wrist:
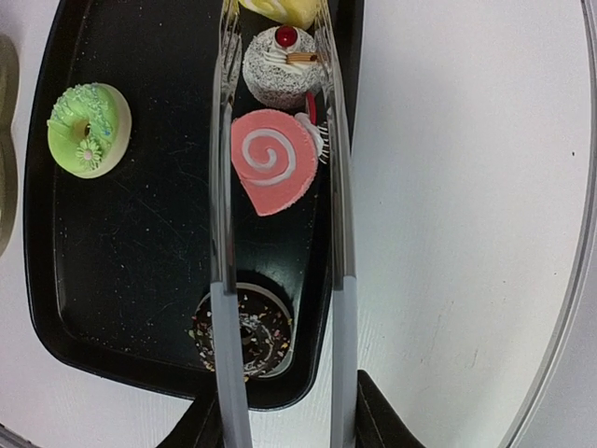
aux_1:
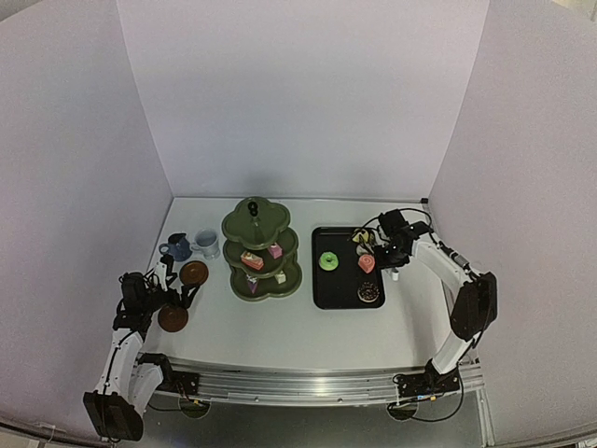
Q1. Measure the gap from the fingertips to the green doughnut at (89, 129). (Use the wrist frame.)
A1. 215 mm.

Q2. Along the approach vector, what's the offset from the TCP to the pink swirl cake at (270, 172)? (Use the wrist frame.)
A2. 112 mm.

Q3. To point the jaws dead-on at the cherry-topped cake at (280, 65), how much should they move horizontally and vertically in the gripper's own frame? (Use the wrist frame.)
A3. Left: 4 mm, up: 95 mm.

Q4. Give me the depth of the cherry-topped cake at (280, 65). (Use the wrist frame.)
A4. 172 mm.

